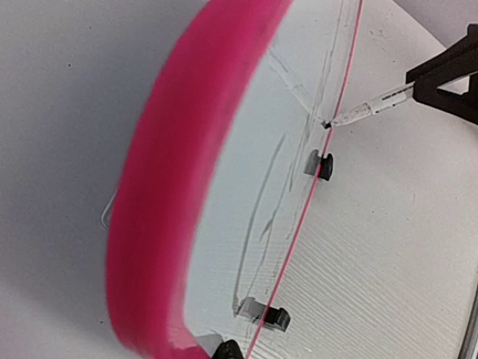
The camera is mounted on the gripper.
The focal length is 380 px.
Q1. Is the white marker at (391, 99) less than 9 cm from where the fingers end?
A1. no

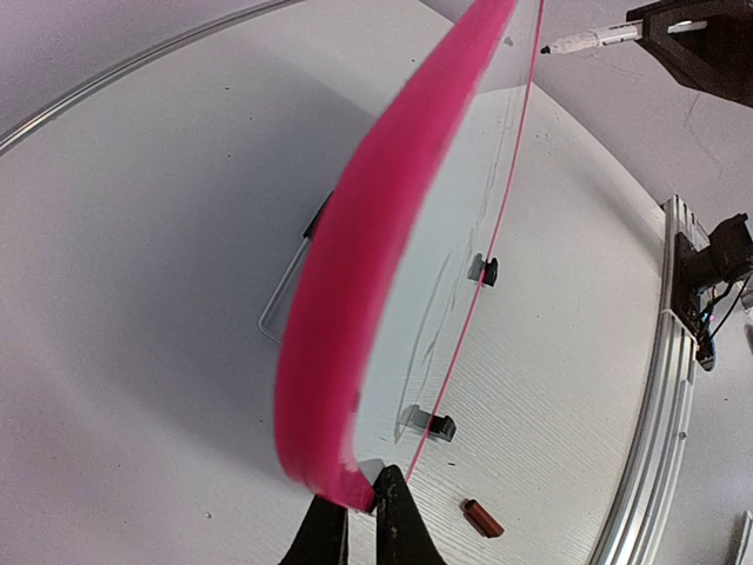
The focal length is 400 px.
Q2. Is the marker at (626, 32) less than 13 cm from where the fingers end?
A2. no

